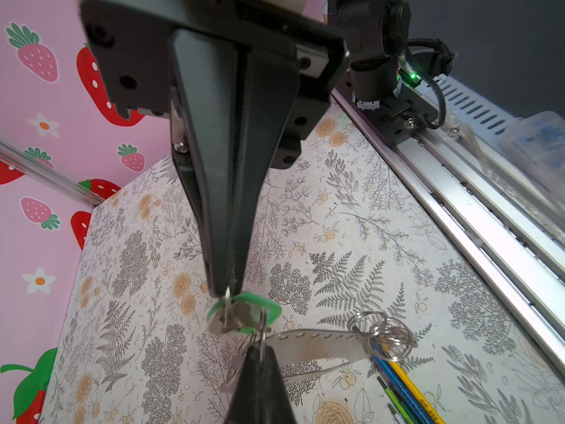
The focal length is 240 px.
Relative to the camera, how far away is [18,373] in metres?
0.40

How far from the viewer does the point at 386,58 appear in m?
0.33

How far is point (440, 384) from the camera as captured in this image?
0.22 m

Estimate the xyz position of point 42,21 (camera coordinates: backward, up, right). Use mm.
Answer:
(-425, 340, -457)

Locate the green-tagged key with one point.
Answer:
(244, 315)

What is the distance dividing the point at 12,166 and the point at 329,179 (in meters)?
0.79

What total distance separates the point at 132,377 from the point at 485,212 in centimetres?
51.6

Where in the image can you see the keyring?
(318, 345)

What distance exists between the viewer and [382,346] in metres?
0.24

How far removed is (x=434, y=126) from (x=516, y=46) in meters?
0.15

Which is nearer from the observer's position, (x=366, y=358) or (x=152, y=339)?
(x=366, y=358)

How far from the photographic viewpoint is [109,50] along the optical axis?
0.08 meters

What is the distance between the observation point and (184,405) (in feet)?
0.96

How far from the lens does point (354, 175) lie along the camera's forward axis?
360 mm

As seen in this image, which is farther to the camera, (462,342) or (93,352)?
(93,352)

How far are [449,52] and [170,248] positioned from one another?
21.74 inches

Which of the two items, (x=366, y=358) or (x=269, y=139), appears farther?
(x=366, y=358)

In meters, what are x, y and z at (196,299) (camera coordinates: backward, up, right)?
(-0.365, -0.132, -0.141)

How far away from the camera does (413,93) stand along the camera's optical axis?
1.221ft
